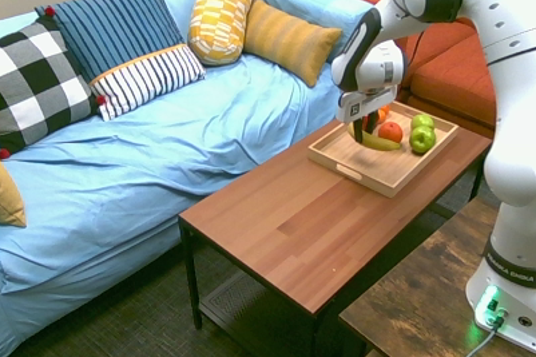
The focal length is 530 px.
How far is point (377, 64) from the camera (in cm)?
122.6
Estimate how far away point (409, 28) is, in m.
1.064
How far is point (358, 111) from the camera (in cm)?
140.2
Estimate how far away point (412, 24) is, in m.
1.052
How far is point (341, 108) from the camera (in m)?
1.376
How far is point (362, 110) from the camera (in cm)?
141.0
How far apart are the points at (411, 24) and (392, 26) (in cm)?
3.7
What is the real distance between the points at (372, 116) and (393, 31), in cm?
41.6
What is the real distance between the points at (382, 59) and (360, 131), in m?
0.284
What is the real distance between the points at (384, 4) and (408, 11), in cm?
6.7
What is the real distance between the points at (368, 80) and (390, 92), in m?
0.245
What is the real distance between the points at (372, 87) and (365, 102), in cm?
15.5
